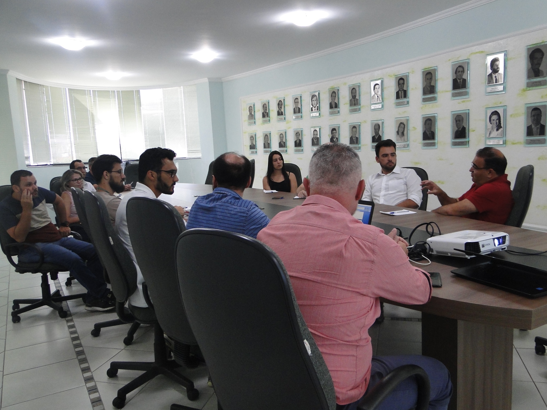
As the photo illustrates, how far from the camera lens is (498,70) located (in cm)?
451

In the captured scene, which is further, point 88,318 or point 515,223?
point 88,318

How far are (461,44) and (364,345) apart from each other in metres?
4.87

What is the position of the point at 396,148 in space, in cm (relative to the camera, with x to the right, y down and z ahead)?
(181, -84, 584)

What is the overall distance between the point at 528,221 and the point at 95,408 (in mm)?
4538

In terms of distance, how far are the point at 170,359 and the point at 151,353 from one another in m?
0.21

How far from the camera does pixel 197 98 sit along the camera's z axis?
925cm

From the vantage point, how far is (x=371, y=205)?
217 centimetres

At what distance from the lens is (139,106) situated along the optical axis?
9.70m

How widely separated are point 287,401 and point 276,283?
30 cm

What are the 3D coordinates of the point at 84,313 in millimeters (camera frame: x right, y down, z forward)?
(-1605, 924, 3381)

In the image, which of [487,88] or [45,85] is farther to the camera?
[45,85]

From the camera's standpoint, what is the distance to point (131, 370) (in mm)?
2408

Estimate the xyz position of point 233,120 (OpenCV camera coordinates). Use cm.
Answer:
(-90, -190, 898)

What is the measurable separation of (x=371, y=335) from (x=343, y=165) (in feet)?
5.82

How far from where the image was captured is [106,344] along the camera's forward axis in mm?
2777

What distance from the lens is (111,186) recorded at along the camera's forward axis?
3.44 m

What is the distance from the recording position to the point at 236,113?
29.1 ft

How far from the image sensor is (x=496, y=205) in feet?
8.16

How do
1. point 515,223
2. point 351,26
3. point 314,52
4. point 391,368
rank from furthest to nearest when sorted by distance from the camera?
point 314,52 > point 351,26 > point 515,223 > point 391,368

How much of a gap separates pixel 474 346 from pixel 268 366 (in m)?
0.95

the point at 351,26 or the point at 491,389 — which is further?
the point at 351,26

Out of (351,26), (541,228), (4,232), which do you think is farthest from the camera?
(351,26)
